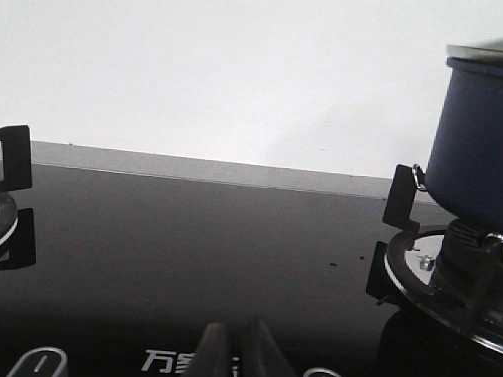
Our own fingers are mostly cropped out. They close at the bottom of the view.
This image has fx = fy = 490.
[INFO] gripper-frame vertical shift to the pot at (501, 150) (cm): up by 1.5
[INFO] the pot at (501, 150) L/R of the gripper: right
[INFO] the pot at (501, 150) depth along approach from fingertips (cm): 15.6
